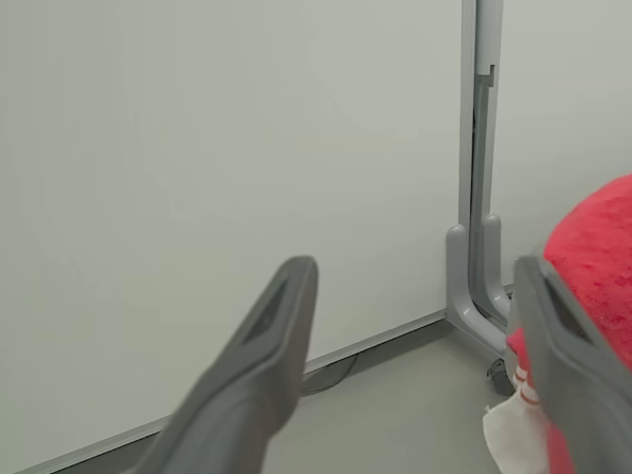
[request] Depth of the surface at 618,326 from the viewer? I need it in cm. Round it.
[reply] Roughly 15 cm.
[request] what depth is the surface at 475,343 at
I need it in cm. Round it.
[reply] Roughly 96 cm.
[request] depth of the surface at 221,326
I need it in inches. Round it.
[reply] Roughly 30 in.
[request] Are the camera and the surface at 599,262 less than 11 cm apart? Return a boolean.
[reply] False
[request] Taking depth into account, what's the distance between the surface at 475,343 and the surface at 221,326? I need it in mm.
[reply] Roughly 476 mm.
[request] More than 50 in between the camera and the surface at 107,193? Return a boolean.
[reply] False
